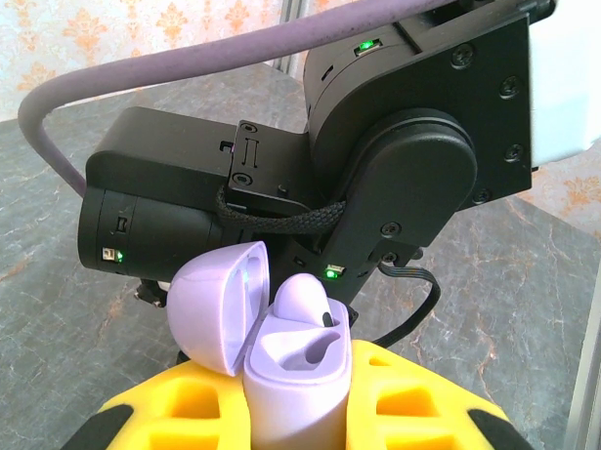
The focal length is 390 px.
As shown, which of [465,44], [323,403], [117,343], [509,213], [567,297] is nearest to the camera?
[323,403]

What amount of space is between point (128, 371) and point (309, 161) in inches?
9.51

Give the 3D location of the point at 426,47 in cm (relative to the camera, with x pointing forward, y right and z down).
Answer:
(10.0, 3.3, -4.6)

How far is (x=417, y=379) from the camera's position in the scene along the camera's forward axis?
0.227 ft

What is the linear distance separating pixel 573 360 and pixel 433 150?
41.8 centimetres

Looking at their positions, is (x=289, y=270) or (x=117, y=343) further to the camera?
(x=117, y=343)

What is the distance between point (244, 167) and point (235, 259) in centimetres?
7.2

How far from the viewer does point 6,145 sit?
45.8 cm

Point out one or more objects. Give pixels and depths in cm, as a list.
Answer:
- lilac charging case (303, 379): 6.5 cm

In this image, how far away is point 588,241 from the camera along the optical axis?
571mm

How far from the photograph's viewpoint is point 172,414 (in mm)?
67

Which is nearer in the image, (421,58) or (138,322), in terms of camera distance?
(421,58)

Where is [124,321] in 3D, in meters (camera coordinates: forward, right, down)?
(0.326, -0.151, 0.083)

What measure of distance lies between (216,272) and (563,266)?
576 mm

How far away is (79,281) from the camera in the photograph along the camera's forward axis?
0.344 m

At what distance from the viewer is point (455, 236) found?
1.678 ft

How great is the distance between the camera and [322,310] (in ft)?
0.287

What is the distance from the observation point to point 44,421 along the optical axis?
0.261 meters
